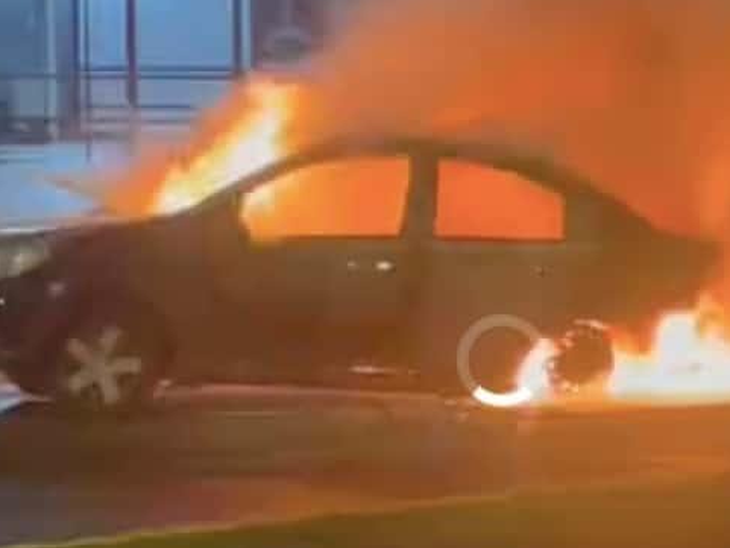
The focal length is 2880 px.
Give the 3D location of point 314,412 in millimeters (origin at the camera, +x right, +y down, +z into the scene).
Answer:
(-248, 685, 14279)

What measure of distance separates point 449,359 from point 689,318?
4.16ft

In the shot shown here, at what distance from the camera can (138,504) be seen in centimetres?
1115

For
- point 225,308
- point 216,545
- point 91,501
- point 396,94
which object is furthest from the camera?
point 396,94

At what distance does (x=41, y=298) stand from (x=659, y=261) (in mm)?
3006

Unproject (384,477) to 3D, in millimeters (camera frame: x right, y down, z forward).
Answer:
(81, 832, 11780)

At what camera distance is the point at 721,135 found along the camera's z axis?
16586 millimetres

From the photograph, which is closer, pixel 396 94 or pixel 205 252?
pixel 205 252

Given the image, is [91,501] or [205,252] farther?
[205,252]

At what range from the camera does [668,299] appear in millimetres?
14094

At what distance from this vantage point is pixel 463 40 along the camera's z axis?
16963mm

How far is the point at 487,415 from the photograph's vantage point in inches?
548

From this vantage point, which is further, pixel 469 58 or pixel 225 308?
pixel 469 58

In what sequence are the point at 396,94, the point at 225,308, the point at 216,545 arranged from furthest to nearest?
the point at 396,94
the point at 225,308
the point at 216,545

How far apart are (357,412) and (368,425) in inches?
25.6

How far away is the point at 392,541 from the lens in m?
9.18

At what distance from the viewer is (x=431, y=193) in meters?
14.1

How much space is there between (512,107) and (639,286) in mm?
2558

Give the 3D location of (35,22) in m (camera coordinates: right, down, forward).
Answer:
(-5.12, -3.92, 44.62)

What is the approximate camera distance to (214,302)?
13.9m

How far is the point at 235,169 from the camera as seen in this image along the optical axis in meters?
15.6

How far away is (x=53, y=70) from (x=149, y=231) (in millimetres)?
29947

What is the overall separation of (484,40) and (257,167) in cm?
224
